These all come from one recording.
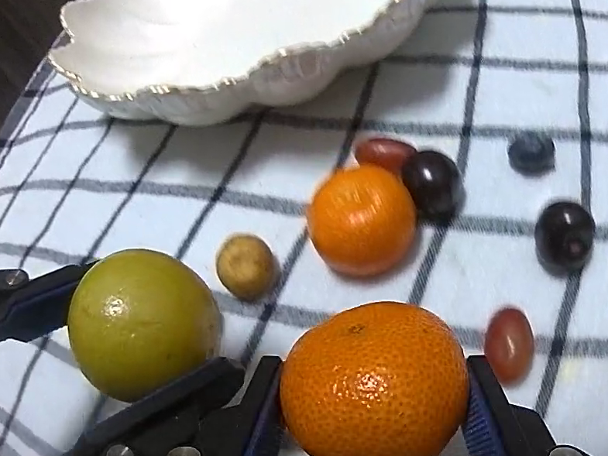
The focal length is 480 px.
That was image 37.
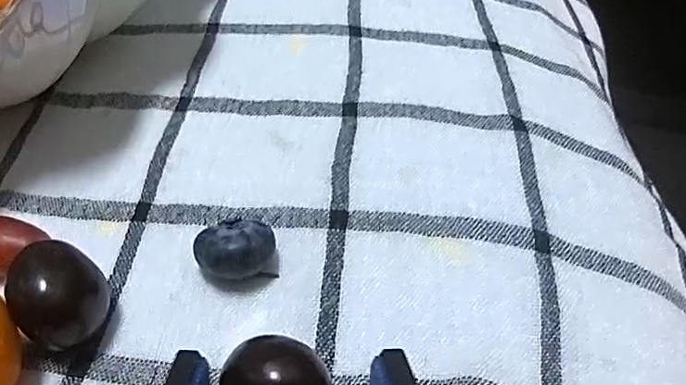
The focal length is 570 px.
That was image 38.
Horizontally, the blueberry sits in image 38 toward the left.
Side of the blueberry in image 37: right.
